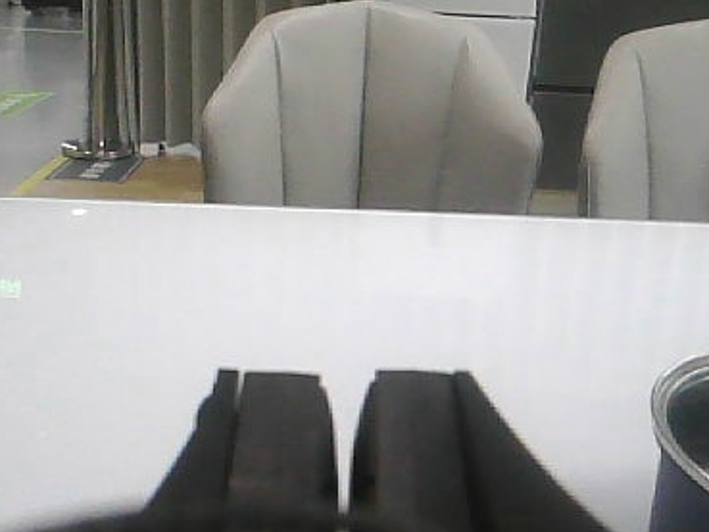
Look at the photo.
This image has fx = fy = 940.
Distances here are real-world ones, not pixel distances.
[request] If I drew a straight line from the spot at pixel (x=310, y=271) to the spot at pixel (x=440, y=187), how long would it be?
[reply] About 25.5 in.
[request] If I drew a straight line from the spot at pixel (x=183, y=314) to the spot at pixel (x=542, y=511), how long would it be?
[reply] About 23.5 in.
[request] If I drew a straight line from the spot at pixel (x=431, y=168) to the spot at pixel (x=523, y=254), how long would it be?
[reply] About 22.4 in.
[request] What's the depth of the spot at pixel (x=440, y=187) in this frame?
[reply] I'd say 54.4 in.
